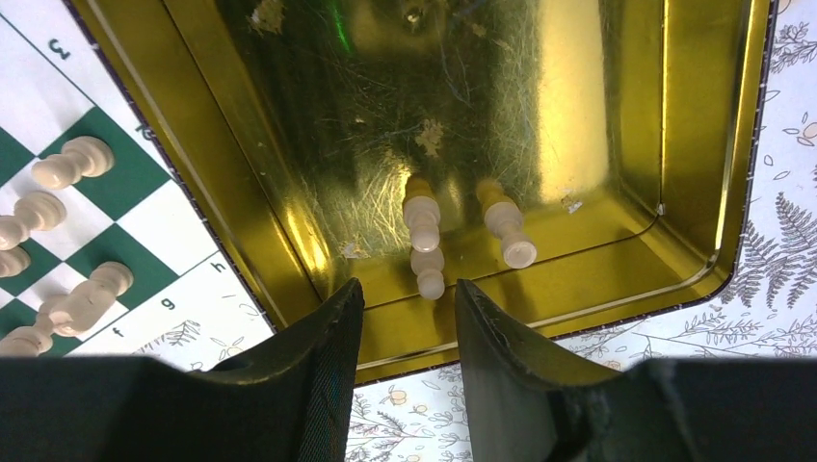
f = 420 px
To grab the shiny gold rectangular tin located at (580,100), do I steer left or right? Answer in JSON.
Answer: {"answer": "right"}
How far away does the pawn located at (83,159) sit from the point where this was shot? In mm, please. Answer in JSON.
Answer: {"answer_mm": 159}
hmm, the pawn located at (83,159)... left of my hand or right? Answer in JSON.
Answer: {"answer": "left"}
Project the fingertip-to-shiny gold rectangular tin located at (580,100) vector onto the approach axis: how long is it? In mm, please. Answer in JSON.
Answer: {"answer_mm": 66}
